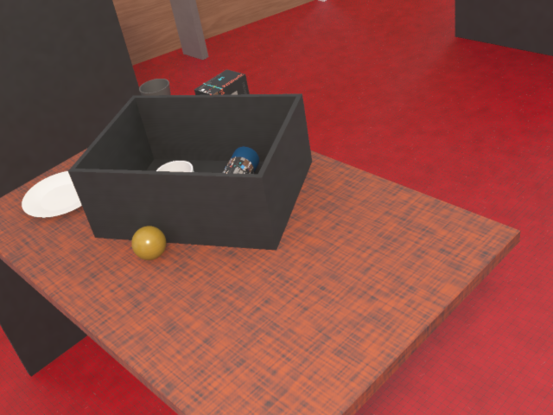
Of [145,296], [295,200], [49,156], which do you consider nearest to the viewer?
[145,296]

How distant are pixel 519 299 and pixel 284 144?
1.099 meters

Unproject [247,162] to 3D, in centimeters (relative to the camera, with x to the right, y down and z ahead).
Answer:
(-6.2, -9.5, 144.0)

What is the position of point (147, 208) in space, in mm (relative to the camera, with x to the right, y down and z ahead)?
(-252, 3, 1305)

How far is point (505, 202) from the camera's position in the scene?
2401mm

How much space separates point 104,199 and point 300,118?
43.1 centimetres

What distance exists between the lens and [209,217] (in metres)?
1.274

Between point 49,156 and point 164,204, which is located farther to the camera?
point 49,156

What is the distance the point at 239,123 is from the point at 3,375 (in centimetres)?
123.1

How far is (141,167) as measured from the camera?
155.4cm

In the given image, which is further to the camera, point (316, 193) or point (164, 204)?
point (316, 193)

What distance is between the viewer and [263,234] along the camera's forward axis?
1264 millimetres

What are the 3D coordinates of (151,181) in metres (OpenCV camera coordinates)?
(-0.234, -0.049, 1.256)

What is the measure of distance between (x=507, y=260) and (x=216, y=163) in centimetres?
110.9

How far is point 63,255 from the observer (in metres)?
1.370

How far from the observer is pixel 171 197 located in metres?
1.268

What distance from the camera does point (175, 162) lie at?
4.583ft

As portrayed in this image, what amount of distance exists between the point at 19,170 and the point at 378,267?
3.598 feet

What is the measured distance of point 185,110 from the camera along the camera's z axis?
1496 millimetres

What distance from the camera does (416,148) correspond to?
2759mm

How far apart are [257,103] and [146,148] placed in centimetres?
31.2

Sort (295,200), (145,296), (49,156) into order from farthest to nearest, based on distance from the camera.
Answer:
1. (49,156)
2. (295,200)
3. (145,296)

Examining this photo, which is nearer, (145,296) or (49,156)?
(145,296)
